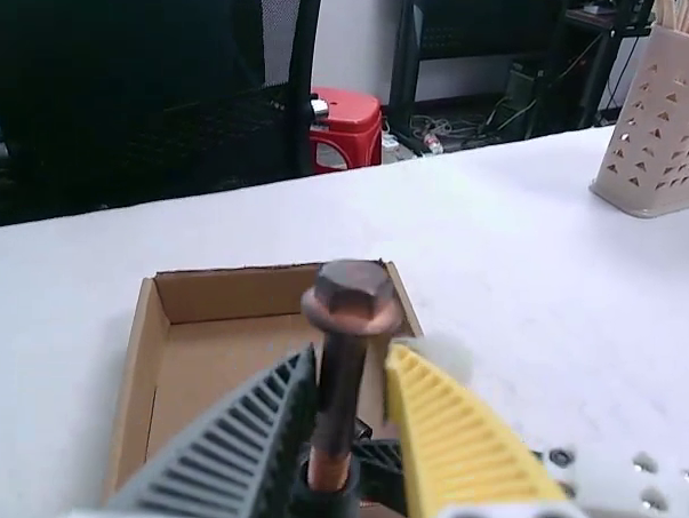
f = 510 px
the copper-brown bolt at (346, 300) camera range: 0.116 m
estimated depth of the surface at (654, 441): 0.310 m
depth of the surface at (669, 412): 0.329 m
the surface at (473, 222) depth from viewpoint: 0.495 m
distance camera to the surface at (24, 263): 0.429 m
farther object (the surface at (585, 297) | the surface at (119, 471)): the surface at (585, 297)
